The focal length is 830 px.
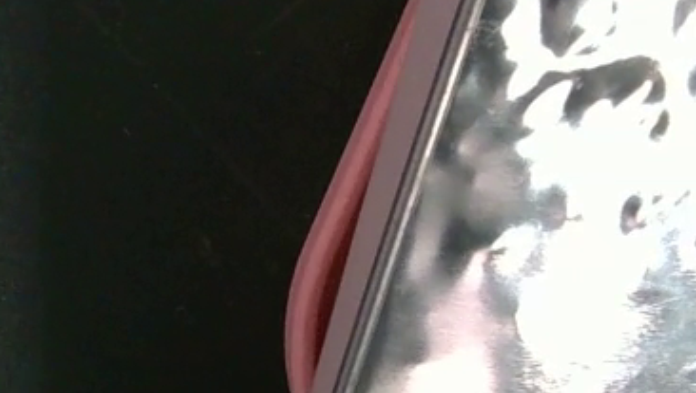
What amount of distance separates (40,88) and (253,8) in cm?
3.0

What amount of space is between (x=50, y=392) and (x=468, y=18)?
0.245ft

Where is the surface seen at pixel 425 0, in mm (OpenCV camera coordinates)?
(10, -26, 115)

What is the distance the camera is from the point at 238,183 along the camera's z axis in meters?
0.114

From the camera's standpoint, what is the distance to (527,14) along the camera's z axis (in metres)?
0.114

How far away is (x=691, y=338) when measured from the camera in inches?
5.15

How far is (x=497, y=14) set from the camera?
0.113 m

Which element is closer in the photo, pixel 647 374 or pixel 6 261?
pixel 6 261

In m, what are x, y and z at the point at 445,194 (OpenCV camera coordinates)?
(0.013, 0.000, 0.114)

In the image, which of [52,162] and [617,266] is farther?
[617,266]

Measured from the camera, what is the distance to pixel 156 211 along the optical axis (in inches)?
4.33

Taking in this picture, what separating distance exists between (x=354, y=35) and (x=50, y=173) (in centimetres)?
4.6

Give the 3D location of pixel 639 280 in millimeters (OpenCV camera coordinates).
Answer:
(42, 12, 126)

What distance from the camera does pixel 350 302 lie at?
0.112 meters

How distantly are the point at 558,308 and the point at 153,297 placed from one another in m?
0.058

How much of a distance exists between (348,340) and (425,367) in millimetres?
12

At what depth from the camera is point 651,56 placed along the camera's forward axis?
0.121 meters

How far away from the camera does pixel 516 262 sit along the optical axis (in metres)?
0.119

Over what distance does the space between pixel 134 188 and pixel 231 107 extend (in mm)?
17

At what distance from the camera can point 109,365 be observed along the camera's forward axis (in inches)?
4.31
